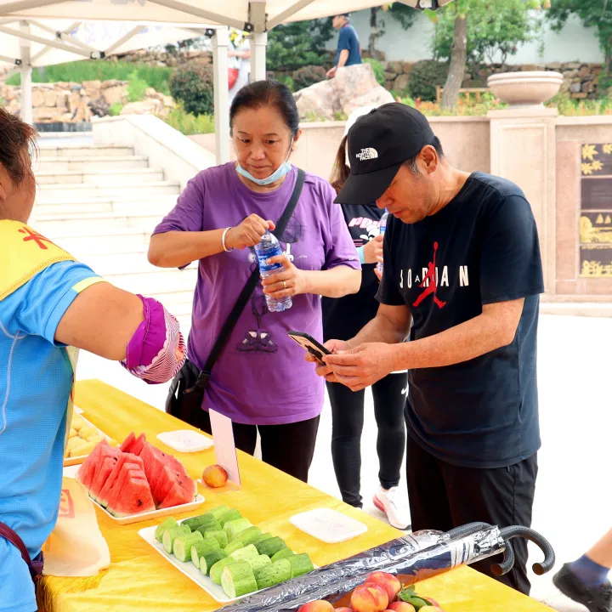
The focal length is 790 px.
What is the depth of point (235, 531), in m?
1.749
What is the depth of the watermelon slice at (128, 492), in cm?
195.5
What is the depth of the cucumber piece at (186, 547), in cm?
167.6
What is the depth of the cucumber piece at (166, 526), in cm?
178.0
